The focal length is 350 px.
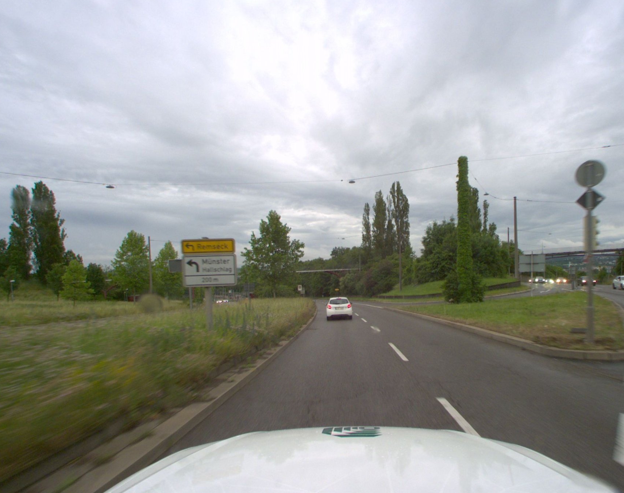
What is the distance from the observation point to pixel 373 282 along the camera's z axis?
65.6m

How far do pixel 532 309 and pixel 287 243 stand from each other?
92.0 feet

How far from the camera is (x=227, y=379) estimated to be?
6.04m

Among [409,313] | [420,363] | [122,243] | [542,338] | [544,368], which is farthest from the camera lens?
[122,243]

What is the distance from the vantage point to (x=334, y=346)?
34.9 feet

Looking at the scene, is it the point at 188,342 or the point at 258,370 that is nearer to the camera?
the point at 188,342

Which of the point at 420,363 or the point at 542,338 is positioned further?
the point at 542,338

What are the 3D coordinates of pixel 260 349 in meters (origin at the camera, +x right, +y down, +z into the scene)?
(-1.38, 2.78, 9.54)

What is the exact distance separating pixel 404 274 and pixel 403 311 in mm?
36023

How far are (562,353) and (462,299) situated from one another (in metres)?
21.4

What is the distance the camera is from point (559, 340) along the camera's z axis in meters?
8.08

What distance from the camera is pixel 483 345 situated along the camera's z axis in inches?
363

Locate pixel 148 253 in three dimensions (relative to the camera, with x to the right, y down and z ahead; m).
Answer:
(-23.26, 1.25, 54.07)

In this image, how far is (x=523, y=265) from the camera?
29.2 metres

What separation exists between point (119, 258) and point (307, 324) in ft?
159

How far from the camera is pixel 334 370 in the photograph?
23.1 feet

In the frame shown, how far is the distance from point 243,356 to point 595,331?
9.73m

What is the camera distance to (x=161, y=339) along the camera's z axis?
6967 mm

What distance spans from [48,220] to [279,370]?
97.8m

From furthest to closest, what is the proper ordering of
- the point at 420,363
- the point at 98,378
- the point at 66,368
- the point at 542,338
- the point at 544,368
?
the point at 542,338, the point at 420,363, the point at 544,368, the point at 66,368, the point at 98,378

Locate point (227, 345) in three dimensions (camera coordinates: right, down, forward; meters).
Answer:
(-1.63, 1.94, 6.97)

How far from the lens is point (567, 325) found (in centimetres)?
1054

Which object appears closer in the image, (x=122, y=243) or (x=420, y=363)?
(x=420, y=363)
